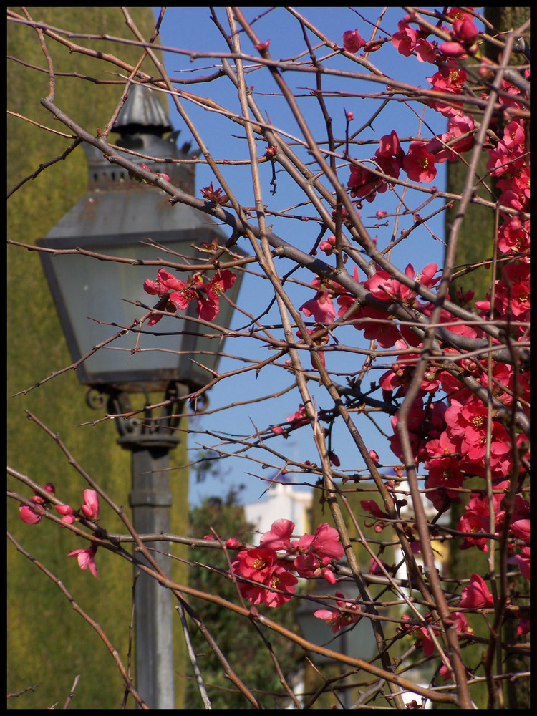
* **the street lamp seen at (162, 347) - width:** 1.2 feet.
